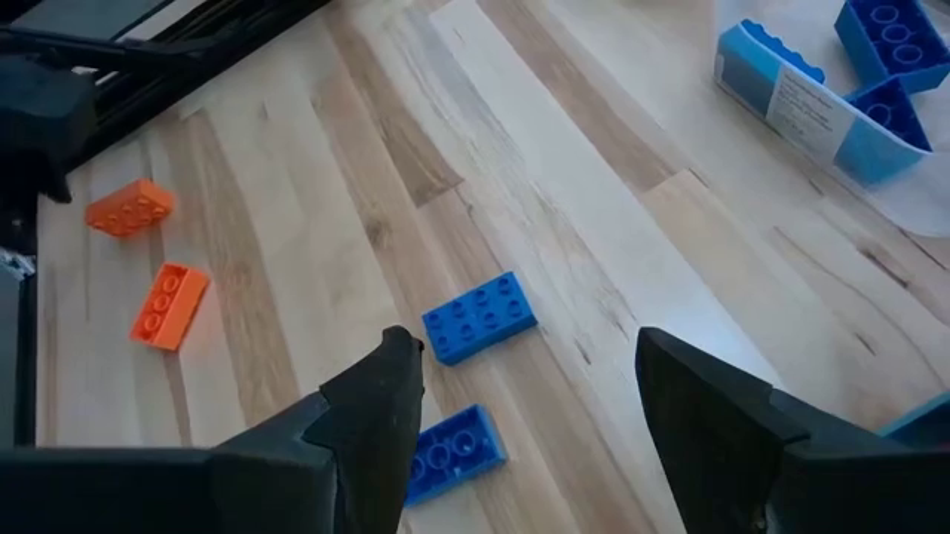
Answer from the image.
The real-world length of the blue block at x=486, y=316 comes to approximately 6 cm.
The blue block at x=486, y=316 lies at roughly 29 cm from the camera.
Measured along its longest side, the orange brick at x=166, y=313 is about 6 cm.
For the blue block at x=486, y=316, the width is 3 cm.
